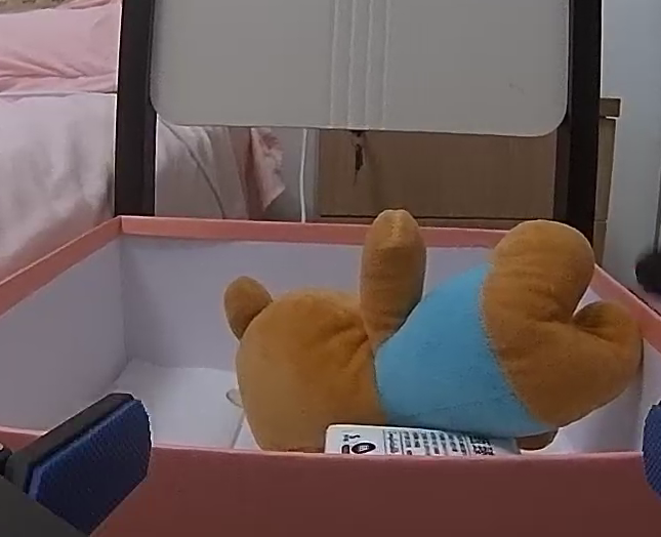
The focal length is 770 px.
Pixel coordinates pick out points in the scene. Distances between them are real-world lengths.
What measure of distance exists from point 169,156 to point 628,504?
1.931 feet

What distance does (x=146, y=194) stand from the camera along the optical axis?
21.21 inches

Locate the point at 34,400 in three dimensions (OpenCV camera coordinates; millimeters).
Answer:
(-152, 68, 370)

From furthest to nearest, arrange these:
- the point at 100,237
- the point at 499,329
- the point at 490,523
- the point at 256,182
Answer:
the point at 256,182
the point at 100,237
the point at 499,329
the point at 490,523

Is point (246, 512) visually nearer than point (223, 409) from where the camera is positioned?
Yes

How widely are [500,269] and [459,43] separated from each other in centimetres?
25.2

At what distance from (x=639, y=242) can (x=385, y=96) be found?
43.47 inches

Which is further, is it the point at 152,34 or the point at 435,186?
the point at 435,186

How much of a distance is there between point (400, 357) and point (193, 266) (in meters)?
0.223

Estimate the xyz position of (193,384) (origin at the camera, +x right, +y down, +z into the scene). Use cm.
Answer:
(-9.3, 7.9, 51.1)

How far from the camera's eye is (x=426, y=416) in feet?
1.095

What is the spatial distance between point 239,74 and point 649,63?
3.673 feet

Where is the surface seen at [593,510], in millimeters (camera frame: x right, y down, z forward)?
(70, 66, 192)

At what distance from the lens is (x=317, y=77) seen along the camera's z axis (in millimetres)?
517

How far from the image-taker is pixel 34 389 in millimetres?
373

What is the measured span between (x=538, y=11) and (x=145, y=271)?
328 mm

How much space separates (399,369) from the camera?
0.340m

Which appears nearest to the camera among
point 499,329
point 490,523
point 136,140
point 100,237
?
point 490,523

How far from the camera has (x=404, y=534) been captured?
0.196 m

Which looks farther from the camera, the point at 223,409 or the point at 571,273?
the point at 223,409

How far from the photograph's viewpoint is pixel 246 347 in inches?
15.43

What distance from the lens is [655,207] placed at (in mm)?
1439

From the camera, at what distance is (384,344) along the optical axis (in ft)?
1.150
